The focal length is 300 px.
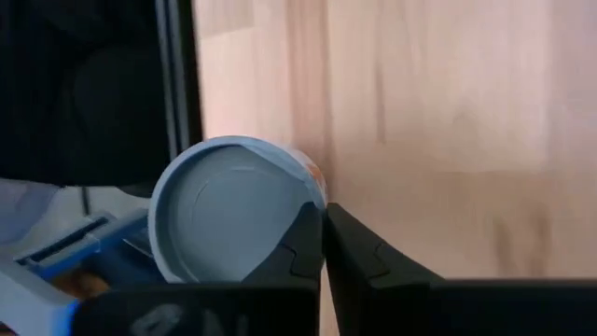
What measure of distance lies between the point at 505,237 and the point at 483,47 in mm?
85

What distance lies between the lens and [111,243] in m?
0.693

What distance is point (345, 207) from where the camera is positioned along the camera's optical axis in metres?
0.168

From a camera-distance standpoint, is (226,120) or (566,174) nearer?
(566,174)

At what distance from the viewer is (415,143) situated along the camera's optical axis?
5.82 inches

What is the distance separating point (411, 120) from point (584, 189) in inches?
2.86

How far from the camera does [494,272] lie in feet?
0.453

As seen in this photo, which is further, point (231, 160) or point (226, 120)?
point (226, 120)

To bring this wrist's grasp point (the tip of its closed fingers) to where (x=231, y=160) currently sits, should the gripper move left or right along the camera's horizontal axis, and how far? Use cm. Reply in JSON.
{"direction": "left", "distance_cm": 3.6}

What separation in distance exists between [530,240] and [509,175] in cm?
3.0

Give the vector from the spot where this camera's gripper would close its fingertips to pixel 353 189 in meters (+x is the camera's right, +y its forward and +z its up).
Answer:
(0.020, 0.056, 0.007)

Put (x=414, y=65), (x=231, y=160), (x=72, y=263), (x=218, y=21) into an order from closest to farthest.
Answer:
(x=231, y=160)
(x=414, y=65)
(x=218, y=21)
(x=72, y=263)

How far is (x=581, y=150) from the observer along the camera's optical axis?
120 millimetres

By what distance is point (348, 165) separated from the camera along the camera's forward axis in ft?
0.540

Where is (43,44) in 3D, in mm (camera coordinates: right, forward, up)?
(-325, 383, 158)

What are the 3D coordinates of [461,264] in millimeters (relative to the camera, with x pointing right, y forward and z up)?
(79, 144, -46)

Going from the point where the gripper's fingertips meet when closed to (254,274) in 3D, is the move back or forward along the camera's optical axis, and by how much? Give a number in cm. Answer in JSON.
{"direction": "back", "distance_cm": 5.0}

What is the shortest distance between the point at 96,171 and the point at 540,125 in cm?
51.8

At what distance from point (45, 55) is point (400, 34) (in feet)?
1.488

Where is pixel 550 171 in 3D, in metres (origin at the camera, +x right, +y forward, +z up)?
(0.106, 0.125, -0.001)

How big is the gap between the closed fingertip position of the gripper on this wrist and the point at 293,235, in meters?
0.034

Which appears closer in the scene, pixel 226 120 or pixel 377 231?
pixel 377 231

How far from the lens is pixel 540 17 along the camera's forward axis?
0.396 feet

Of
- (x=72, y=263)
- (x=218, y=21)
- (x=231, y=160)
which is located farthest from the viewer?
(x=72, y=263)

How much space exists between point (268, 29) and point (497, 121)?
0.130 meters

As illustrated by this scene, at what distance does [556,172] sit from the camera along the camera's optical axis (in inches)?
4.88

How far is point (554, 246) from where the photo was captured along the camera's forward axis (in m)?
0.127
